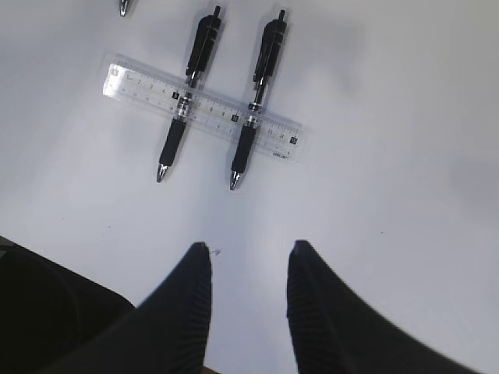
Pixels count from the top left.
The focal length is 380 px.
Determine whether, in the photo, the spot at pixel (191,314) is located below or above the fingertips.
below

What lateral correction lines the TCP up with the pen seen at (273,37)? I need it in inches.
right: 1.0 in

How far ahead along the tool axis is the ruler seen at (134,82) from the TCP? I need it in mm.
214 mm

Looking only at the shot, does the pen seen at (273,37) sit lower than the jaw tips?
no

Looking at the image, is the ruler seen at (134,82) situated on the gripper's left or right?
left

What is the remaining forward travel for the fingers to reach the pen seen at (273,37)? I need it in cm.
21.4 cm

